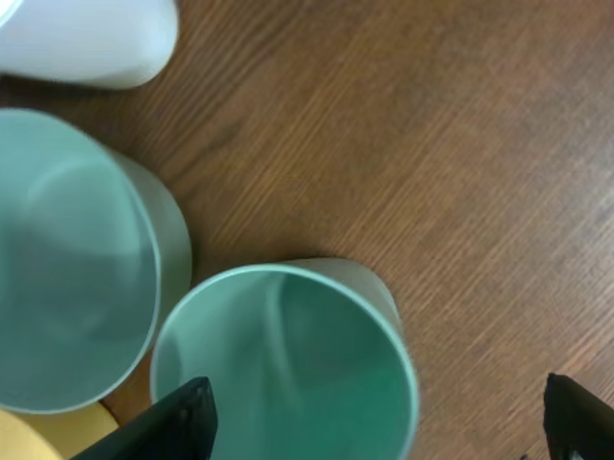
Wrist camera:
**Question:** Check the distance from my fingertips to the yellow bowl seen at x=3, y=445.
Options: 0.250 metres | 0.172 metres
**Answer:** 0.250 metres

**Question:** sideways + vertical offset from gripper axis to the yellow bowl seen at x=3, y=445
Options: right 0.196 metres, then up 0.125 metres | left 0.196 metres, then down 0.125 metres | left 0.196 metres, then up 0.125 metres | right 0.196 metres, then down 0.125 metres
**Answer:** left 0.196 metres, then down 0.125 metres

